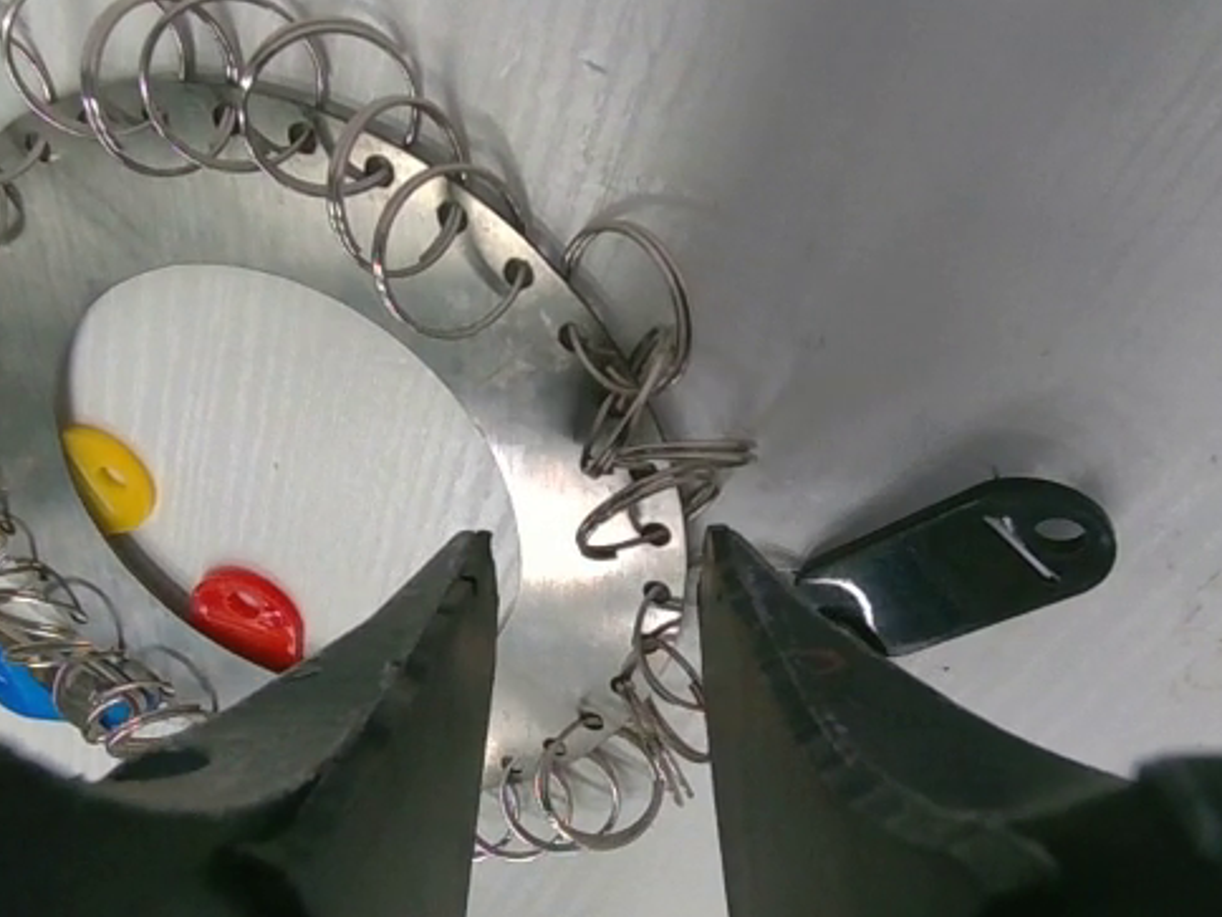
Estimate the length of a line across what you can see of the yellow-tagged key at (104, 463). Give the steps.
Physical size ≈ 2.1 cm
Edge pixels: (85, 425), (136, 527)
Size in pixels = √((136 − 85)² + (527 − 425)²) = 114 px
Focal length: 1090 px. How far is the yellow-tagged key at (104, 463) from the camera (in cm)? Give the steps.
Distance = focal length × physical size ÷ size in pixels = 1090 × 2.1 ÷ 114 = 20.1 cm
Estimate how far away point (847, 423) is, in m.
0.15
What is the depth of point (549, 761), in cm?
20.6
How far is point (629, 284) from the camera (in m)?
0.15
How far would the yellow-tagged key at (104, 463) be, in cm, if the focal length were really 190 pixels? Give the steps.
Distance = focal length × physical size ÷ size in pixels = 190 × 2.1 ÷ 114 = 3.5 cm
